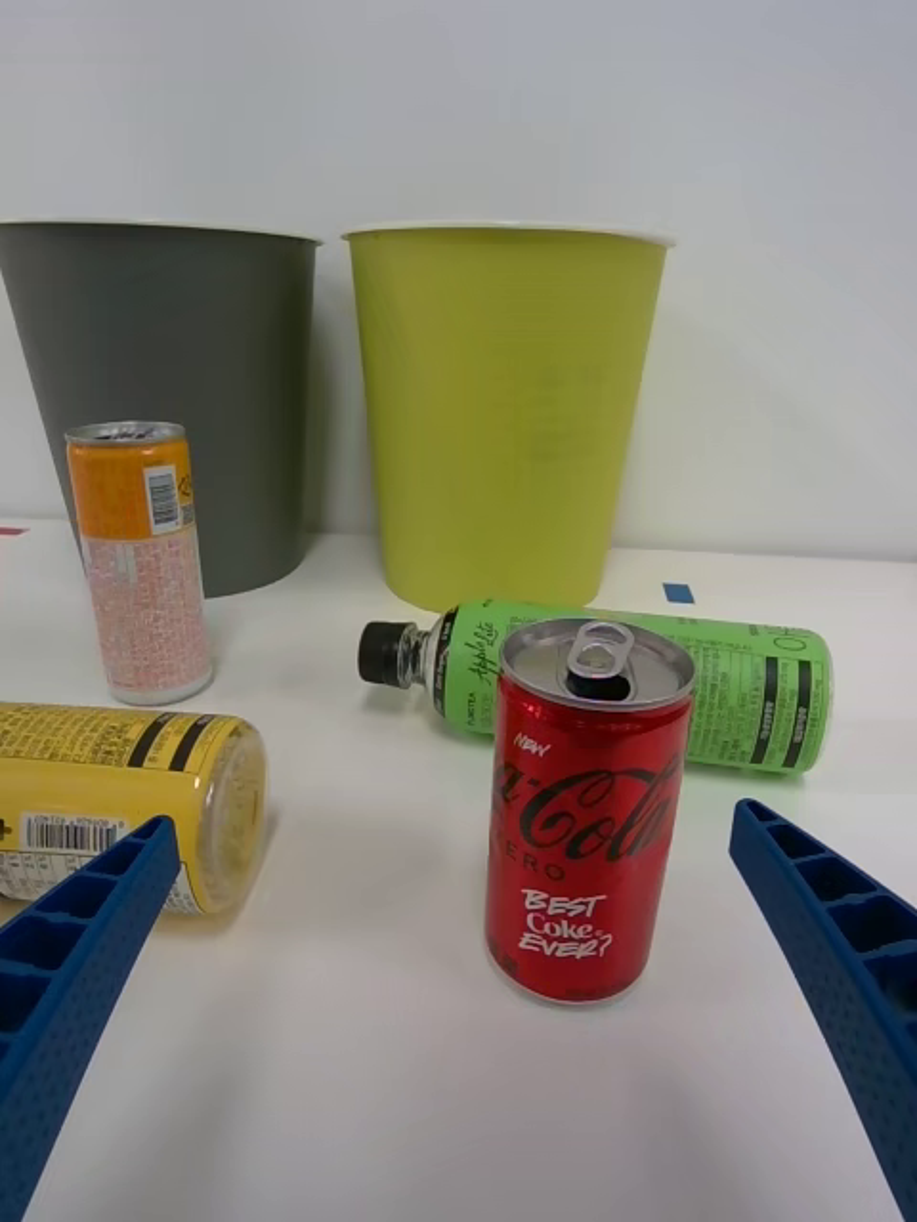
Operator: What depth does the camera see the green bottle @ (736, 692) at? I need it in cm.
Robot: I'd estimate 30.7 cm.
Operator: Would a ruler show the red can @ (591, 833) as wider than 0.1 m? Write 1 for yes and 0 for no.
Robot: 0
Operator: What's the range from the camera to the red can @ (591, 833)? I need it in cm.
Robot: Around 19.2 cm.
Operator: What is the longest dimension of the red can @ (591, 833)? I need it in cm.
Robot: 11.1 cm, roughly.
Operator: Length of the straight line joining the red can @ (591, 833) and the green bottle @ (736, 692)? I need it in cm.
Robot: roughly 14.2 cm
